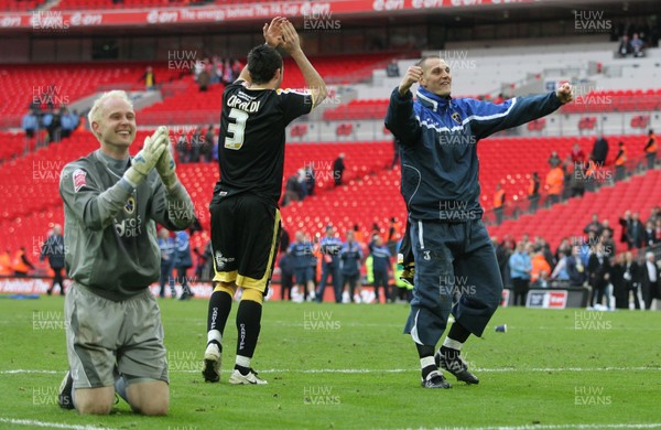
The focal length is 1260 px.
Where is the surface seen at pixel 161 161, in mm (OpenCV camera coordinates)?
(-1008, -319, 7508)

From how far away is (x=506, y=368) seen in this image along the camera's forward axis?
11.4 meters

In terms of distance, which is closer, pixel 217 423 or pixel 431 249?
pixel 217 423

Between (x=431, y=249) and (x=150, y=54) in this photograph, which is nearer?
(x=431, y=249)

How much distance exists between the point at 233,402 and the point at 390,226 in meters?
28.9

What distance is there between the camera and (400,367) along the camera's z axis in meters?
11.4

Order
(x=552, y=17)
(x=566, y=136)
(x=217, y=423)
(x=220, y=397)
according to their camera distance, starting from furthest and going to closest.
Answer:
(x=552, y=17), (x=566, y=136), (x=220, y=397), (x=217, y=423)

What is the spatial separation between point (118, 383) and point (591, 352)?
7277 mm

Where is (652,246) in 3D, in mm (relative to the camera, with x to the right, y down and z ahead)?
(7878, 768, 30781)

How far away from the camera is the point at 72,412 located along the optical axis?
773 centimetres

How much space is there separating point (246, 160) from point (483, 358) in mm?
3953

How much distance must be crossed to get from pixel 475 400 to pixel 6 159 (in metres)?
44.8

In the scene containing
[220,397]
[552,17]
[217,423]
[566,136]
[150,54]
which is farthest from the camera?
[150,54]

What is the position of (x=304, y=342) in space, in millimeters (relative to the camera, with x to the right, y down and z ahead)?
(-308, 1513, 14969)

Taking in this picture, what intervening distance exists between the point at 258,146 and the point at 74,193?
8.24ft

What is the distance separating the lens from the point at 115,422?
7262 mm

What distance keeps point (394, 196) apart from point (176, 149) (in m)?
10.8

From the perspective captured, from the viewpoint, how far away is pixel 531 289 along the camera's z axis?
30.4 m

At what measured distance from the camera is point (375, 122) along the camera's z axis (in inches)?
1784

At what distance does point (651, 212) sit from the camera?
109ft

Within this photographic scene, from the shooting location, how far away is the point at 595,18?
48.3 metres

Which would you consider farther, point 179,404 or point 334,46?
point 334,46

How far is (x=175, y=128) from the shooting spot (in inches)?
1945
